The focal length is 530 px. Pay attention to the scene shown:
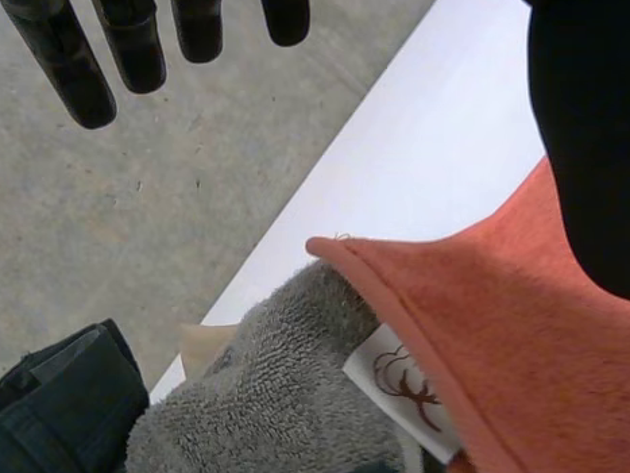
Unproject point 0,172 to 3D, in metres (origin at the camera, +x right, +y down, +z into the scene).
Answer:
(-0.324, -0.066, 0.536)

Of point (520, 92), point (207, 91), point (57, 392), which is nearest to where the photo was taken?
point (57, 392)

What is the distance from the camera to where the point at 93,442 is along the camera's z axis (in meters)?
0.26

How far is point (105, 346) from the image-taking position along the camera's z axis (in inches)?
11.57

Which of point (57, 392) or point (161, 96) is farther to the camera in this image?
point (161, 96)

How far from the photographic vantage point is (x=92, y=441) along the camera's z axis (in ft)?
0.86

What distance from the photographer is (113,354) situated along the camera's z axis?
0.970 feet

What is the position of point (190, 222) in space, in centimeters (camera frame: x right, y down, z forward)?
(-14.4, -1.6, 61.0)

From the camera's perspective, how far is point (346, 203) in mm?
493

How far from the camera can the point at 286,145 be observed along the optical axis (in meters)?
0.63

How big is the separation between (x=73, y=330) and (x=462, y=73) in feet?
1.60

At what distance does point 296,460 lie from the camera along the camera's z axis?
206 mm

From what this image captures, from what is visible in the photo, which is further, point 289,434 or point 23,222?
point 23,222

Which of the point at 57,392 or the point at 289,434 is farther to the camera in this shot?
the point at 57,392

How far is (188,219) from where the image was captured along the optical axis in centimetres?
60.8

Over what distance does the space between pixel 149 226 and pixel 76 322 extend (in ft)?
0.45

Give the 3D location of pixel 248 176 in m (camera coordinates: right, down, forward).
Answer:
(-0.078, -0.070, 0.621)

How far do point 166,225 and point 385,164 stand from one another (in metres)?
0.27

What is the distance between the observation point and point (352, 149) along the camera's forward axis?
1.870ft

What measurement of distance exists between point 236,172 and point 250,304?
0.17 m

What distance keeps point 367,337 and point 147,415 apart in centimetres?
13.6

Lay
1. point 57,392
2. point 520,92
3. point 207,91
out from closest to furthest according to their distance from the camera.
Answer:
point 57,392, point 520,92, point 207,91

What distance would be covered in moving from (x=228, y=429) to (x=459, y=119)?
295 millimetres
